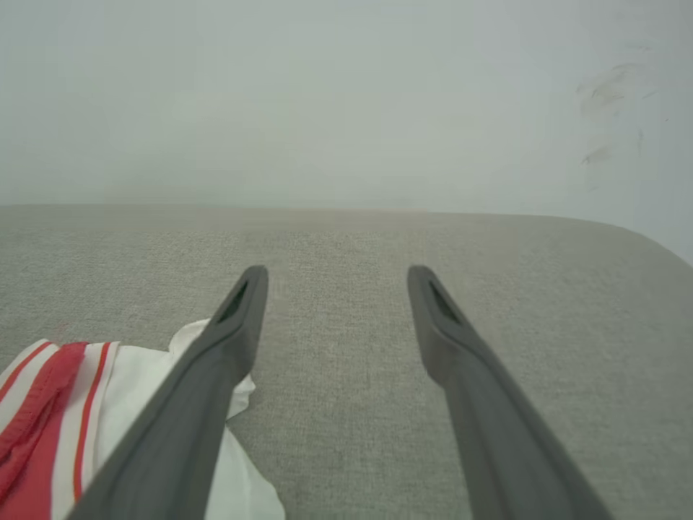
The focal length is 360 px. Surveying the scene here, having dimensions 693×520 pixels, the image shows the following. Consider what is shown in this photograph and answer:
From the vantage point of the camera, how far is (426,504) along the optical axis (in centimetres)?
14.8

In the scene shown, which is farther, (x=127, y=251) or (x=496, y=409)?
(x=127, y=251)

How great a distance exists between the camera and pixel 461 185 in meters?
0.550

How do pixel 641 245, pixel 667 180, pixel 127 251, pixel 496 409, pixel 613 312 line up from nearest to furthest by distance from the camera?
pixel 496 409, pixel 613 312, pixel 127 251, pixel 641 245, pixel 667 180

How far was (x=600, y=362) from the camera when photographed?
215mm

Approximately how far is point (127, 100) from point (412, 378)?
1.797ft

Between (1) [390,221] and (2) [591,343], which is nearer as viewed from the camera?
(2) [591,343]

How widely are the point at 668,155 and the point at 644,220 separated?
0.352 feet

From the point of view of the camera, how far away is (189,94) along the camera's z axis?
19.07 inches

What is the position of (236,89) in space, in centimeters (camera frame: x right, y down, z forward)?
(-15.4, -23.9, 48.0)

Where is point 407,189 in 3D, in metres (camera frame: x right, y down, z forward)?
(0.095, -0.111, 0.555)

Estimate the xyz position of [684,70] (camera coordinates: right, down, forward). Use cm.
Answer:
(45.2, -25.3, 45.7)

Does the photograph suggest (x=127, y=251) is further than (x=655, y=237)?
No

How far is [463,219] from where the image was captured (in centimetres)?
38.1

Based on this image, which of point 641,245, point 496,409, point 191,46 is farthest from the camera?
point 191,46

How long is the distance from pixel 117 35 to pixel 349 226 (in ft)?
1.384

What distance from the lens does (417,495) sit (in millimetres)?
150

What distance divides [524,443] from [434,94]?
0.502 m

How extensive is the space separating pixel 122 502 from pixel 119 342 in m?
0.178

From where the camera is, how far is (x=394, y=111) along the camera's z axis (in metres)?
0.493

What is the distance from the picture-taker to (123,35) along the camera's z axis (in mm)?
446

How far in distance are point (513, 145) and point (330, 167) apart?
0.270 m

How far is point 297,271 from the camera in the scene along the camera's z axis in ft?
0.911
